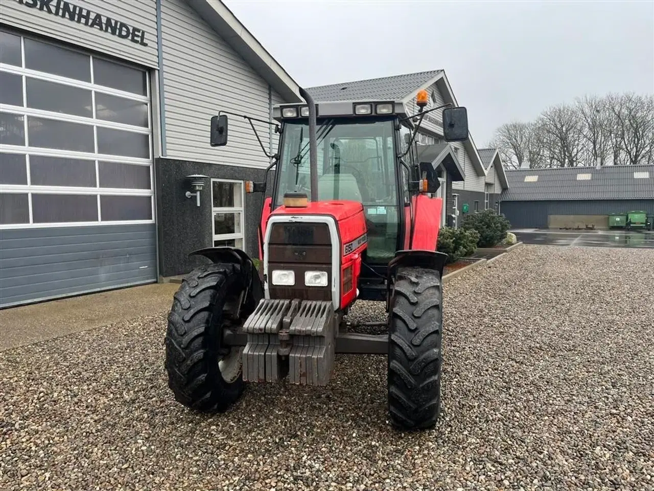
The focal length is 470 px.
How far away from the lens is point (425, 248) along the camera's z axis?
4.71m

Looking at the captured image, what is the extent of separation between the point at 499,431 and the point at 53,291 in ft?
22.4

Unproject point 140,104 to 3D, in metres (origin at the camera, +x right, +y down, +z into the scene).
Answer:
(-3.40, -2.56, 8.60)

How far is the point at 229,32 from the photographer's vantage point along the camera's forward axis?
9.62 metres

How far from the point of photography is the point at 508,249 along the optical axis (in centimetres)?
1519

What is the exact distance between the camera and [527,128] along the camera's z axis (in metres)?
48.7

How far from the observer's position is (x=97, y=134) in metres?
7.89

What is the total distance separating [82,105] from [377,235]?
6.06m

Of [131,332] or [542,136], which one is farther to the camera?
[542,136]

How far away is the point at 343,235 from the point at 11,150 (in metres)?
5.86

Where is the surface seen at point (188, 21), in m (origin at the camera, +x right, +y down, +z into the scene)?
(-2.69, -4.34, 9.16)

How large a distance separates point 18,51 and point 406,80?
1269 centimetres

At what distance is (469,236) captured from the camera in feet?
39.9

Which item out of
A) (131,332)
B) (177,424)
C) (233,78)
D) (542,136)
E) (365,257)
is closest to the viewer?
(177,424)

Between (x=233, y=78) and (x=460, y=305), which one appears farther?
(x=233, y=78)

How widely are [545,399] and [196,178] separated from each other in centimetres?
710

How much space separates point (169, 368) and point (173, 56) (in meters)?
7.41

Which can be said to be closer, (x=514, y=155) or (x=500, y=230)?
(x=500, y=230)

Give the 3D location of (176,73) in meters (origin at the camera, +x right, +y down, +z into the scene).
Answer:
(-2.88, -3.27, 9.02)

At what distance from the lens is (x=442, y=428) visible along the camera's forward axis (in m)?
3.33

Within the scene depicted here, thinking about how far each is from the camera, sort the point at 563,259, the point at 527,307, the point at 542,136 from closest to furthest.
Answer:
the point at 527,307
the point at 563,259
the point at 542,136

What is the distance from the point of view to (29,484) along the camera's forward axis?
273 cm

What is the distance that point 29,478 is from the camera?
278 centimetres
